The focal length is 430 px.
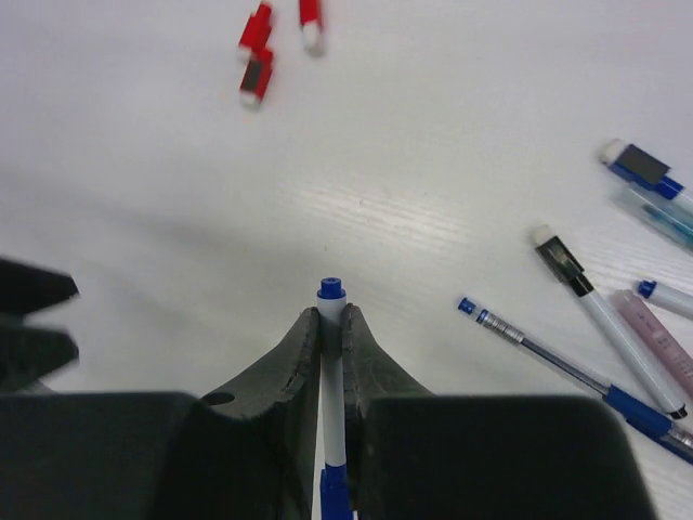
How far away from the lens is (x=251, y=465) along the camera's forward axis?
1.93 inches

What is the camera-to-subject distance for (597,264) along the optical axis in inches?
8.71

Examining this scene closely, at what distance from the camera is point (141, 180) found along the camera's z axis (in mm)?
318

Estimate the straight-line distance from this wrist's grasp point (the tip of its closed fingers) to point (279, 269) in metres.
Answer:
0.14

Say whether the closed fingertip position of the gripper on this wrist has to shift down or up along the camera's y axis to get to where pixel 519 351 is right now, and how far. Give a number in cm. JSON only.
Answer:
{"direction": "down", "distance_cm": 2.9}

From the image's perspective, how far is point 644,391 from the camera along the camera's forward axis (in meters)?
0.21

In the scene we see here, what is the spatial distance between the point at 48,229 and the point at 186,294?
0.15 metres

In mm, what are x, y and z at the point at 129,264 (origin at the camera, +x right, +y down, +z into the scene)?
(-163, 1, 317)

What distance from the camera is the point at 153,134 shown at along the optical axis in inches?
12.49

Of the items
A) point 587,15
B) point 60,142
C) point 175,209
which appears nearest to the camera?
point 587,15

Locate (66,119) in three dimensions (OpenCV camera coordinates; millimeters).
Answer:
(-231, -117, 346)

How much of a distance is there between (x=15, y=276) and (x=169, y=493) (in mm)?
225

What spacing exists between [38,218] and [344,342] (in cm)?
35.4

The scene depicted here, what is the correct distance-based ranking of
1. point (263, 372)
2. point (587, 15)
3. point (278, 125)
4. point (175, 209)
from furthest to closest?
1. point (175, 209)
2. point (278, 125)
3. point (587, 15)
4. point (263, 372)

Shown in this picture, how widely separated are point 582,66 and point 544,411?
0.25 m

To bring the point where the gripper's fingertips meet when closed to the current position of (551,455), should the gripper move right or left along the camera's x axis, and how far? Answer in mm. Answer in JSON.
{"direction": "right", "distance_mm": 20}

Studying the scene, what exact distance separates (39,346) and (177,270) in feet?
0.56

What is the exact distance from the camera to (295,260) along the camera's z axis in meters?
0.28

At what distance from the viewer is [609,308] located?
214mm

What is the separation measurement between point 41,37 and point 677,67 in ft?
1.51

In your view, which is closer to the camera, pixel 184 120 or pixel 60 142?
pixel 184 120

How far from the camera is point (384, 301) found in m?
0.26

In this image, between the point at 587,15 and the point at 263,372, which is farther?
the point at 587,15

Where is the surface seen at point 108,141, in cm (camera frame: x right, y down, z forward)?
(-18.7, -9.5, 33.1)

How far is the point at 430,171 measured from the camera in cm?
25.2

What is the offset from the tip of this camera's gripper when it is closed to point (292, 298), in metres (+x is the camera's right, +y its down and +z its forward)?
(-0.030, 0.003, 0.125)
